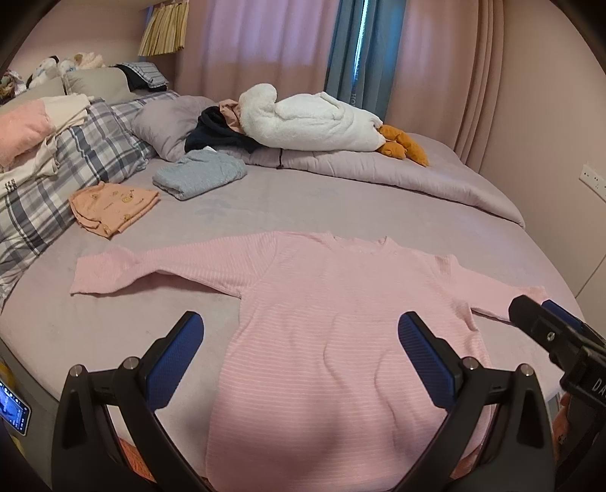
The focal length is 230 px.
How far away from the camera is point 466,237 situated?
1.789 feet

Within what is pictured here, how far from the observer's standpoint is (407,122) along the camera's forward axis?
1.268 meters

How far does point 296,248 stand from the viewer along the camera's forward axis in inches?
16.39

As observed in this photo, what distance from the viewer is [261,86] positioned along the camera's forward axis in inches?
24.14

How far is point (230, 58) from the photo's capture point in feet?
3.529

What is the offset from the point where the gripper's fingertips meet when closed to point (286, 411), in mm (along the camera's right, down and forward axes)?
(-19, 137, 67)

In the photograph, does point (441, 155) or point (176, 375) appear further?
point (441, 155)

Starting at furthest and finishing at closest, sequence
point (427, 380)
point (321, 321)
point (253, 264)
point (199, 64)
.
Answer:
point (199, 64) → point (253, 264) → point (321, 321) → point (427, 380)

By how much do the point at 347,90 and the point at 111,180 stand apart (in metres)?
1.325

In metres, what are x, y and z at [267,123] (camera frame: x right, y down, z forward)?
(-0.107, -0.368, 0.612)

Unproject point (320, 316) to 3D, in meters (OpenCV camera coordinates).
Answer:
(0.022, 0.093, 0.305)

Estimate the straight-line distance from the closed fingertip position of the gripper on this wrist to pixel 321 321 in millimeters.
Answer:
181

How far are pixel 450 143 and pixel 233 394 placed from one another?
6.037ft

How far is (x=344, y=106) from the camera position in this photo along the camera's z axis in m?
0.686

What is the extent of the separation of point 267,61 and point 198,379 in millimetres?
1602

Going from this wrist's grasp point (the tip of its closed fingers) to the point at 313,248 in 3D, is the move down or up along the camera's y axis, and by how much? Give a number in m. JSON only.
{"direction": "up", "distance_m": 0.033}

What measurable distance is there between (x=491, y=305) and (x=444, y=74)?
1574 millimetres

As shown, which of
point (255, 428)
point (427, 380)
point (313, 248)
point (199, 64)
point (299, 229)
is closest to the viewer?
point (427, 380)

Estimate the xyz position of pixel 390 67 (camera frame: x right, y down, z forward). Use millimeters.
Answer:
(553, -1155, 1077)

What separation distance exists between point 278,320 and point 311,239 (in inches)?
7.50

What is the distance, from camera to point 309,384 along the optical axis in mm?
226

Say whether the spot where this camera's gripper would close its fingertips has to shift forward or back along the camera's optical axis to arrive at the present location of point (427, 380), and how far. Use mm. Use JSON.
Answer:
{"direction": "back", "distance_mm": 57}

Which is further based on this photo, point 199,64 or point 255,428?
point 199,64

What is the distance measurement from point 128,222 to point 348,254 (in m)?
0.474

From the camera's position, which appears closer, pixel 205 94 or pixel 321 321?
pixel 321 321

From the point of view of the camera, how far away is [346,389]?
0.731 ft

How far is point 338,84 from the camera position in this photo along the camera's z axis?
115.5cm
